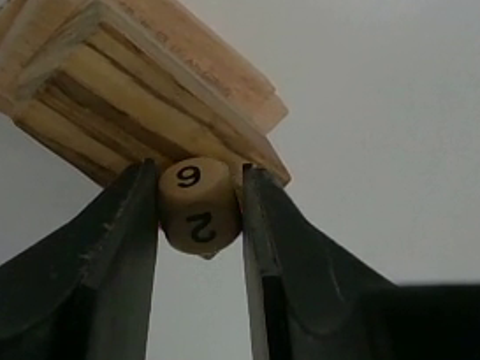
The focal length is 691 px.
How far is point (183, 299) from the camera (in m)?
0.279
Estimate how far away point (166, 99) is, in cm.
14.9
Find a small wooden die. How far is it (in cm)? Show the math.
Location: (197, 204)
Edge pixels: (200, 157), (200, 257)
Size in pixels = 257 - 157 = 100 px
Real size ~ 2.1 cm
Depth = focal length * real size / size in pixels = 691 * 2.1 / 100 = 14.5 cm
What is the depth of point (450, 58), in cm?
26.2
